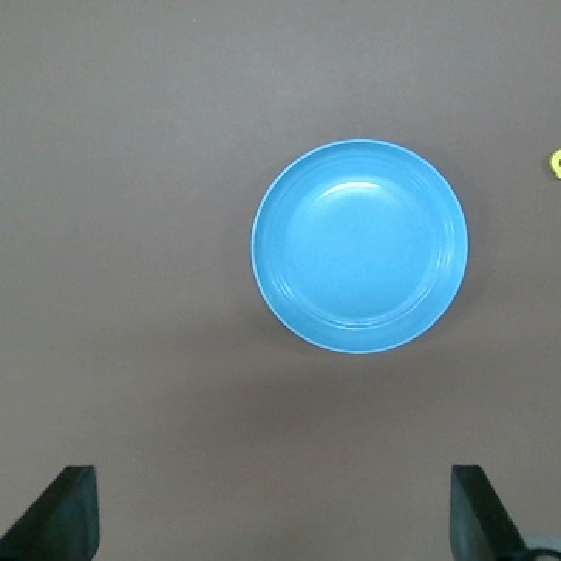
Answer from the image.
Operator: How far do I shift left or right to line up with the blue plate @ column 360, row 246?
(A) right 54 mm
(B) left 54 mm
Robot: (A)
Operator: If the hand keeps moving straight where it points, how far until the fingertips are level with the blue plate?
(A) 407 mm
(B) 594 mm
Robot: (A)
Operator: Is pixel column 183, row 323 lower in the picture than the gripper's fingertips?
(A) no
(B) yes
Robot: (A)
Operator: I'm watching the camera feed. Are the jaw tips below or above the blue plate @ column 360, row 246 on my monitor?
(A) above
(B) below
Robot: (B)
